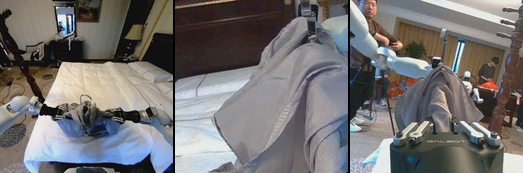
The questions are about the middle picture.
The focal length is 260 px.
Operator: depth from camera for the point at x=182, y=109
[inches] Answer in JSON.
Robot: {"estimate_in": 47.7}
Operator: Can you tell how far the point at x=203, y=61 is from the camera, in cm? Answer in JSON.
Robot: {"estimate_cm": 194.3}
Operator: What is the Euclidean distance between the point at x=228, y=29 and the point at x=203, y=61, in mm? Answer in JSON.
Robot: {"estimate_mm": 276}
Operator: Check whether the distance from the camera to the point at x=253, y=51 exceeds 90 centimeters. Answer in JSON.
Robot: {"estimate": true}
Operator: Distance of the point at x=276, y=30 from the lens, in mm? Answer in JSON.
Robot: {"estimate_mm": 1863}
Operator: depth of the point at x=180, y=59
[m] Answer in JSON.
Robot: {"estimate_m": 1.946}
